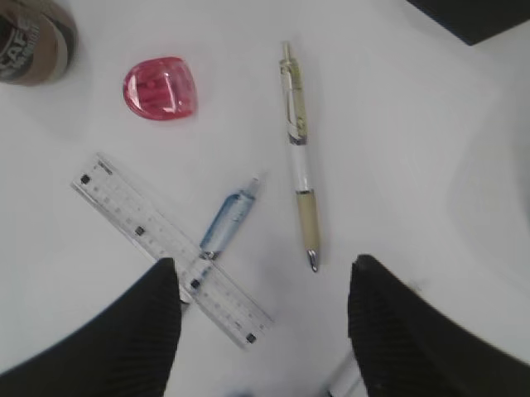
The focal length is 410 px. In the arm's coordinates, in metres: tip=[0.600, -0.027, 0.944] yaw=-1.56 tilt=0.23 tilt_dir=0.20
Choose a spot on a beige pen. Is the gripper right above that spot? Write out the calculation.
Beige pen: pixel (300, 158)
Where the gripper would land: (268, 175)
Gap right in the picture ~ 0.021 m
Gap up in the picture ~ 0.013 m
Picture right, in the arm's axes = (cos(yaw), sin(yaw)) = (cos(-1.56), sin(-1.56)) = (0.011, -1.000)
Picture up, in the arm's axes = (-sin(yaw), cos(yaw)) = (1.000, 0.011)
Move = gap right * picture right + gap up * picture up = 0.021 * (0.011, -1.000) + 0.013 * (1.000, 0.011) = (0.013, -0.021) m
Target = tip + move = (0.600, -0.027) + (0.013, -0.021) = (0.613, -0.048) m
Distance to move = sqrt(0.013**2 + (-0.021)**2) = 0.025 m
Lined up (within 0.02 m)? 0.025 >= 0.02, so no
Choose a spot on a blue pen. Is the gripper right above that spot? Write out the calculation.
Blue pen: pixel (232, 222)
Where the gripper would land: (268, 175)
Gap right in the picture ~ -0.023 m
Gap up in the picture ~ -0.030 m
Picture right, in the arm's axes = (cos(yaw), sin(yaw)) = (cos(-1.56), sin(-1.56)) = (0.011, -1.000)
Picture up, in the arm's axes = (-sin(yaw), cos(yaw)) = (1.000, 0.011)
Move = gap right * picture right + gap up * picture up = -0.023 * (0.011, -1.000) + (-0.030) * (1.000, 0.011) = (-0.030, 0.023) m
Target = tip + move = (0.600, -0.027) + (-0.030, 0.023) = (0.570, -0.004) m
Distance to move = sqrt((-0.030)**2 + 0.023**2) = 0.038 m
Lined up (within 0.02 m)? 0.038 >= 0.02, so no
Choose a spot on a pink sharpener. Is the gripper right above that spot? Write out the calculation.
Pink sharpener: pixel (161, 88)
Where the gripper would land: (268, 175)
Gap right in the picture ~ -0.066 m
Gap up in the picture ~ 0.056 m
Picture right, in the arm's axes = (cos(yaw), sin(yaw)) = (cos(-1.56), sin(-1.56)) = (0.011, -1.000)
Picture up, in the arm's axes = (-sin(yaw), cos(yaw)) = (1.000, 0.011)
Move = gap right * picture right + gap up * picture up = -0.066 * (0.011, -1.000) + 0.056 * (1.000, 0.011) = (0.055, 0.067) m
Target = tip + move = (0.600, -0.027) + (0.055, 0.067) = (0.655, 0.040) m
Distance to move = sqrt(0.055**2 + 0.067**2) = 0.087 m
Lined up (within 0.02 m)? 0.087 >= 0.02, so no
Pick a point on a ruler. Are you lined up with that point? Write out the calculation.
Ruler: pixel (169, 247)
Where the gripper would land: (268, 175)
Gap right in the picture ~ -0.068 m
Gap up in the picture ~ -0.050 m
Picture right, in the arm's axes = (cos(yaw), sin(yaw)) = (cos(-1.56), sin(-1.56)) = (0.011, -1.000)
Picture up, in the arm's axes = (-sin(yaw), cos(yaw)) = (1.000, 0.011)
Move = gap right * picture right + gap up * picture up = -0.068 * (0.011, -1.000) + (-0.050) * (1.000, 0.011) = (-0.051, 0.067) m
Target = tip + move = (0.600, -0.027) + (-0.051, 0.067) = (0.549, 0.040) m
Distance to move = sqrt((-0.051)**2 + 0.067**2) = 0.084 m
Lined up (within 0.02 m)? 0.084 >= 0.02, so no
